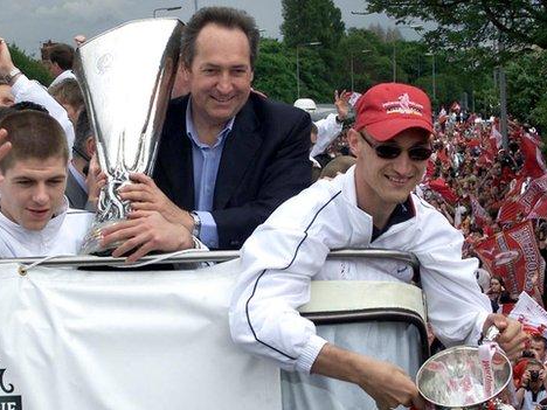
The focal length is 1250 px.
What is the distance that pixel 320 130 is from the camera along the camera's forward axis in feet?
29.7

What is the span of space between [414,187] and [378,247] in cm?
21

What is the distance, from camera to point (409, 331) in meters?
3.59

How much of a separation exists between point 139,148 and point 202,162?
36 centimetres

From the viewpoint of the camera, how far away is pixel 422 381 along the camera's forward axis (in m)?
3.35

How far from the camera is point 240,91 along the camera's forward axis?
13.9ft

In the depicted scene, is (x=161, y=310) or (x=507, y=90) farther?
(x=507, y=90)

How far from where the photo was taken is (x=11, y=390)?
3.48 m

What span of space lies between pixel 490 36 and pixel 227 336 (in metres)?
24.8

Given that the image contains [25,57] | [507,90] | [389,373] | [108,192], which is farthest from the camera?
[25,57]

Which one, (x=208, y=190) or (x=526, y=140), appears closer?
(x=208, y=190)

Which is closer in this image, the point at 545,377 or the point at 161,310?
the point at 161,310

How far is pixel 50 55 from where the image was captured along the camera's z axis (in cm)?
751

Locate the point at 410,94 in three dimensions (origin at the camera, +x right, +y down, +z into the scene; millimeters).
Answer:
(396, -320, 3602)

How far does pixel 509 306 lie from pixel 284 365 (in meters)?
7.86

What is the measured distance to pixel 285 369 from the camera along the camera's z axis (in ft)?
11.3

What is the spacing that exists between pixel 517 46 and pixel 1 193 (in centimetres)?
2429

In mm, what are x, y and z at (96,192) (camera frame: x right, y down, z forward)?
(-602, -44, 4222)

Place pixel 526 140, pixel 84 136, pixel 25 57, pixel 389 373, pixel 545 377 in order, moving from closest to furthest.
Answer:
pixel 389 373, pixel 84 136, pixel 545 377, pixel 526 140, pixel 25 57

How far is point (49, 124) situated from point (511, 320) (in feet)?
4.98

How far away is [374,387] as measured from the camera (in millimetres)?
3302

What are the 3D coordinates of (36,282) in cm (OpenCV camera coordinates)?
(-68, 22, 354)

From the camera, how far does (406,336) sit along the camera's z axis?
358 cm
